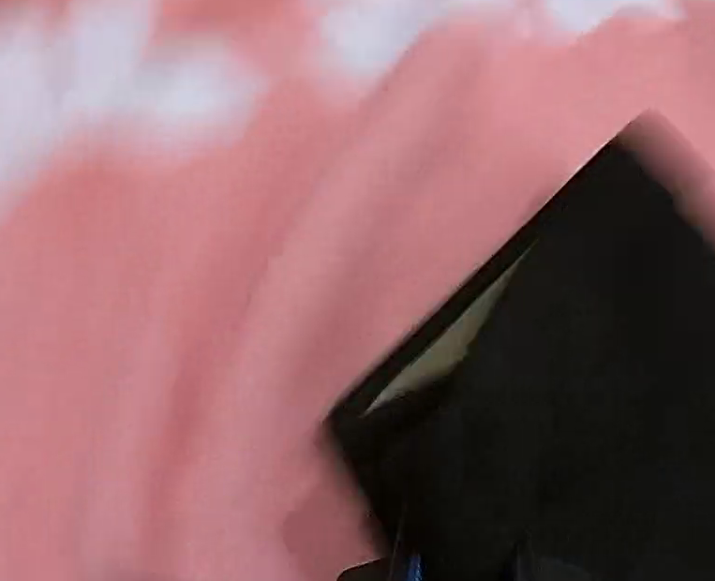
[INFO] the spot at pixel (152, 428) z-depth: 128 mm
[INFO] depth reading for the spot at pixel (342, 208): 171 mm
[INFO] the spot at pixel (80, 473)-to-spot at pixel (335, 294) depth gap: 38 mm
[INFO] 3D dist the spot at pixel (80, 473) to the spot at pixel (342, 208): 102 mm
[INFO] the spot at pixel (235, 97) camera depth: 176 mm
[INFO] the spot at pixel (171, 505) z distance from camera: 121 mm
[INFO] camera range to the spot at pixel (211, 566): 117 mm
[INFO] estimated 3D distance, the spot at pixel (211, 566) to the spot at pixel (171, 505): 16 mm
